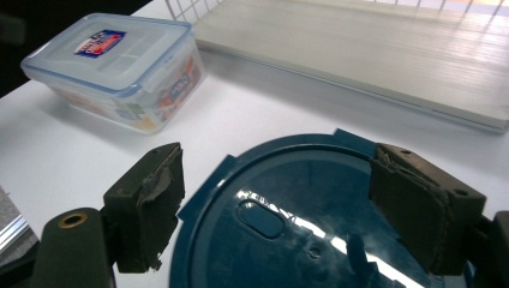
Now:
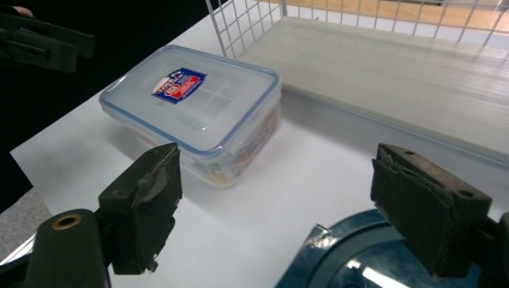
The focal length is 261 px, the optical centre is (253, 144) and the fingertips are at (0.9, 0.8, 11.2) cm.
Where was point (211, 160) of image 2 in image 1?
[129, 98]
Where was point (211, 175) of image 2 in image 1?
[137, 121]
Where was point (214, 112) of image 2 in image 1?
[131, 60]
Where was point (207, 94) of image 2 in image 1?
[125, 47]
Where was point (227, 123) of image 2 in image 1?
[142, 66]
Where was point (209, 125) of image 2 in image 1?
[126, 70]
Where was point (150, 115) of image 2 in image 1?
[72, 70]
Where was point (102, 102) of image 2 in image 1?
[24, 67]
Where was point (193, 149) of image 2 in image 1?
[110, 89]
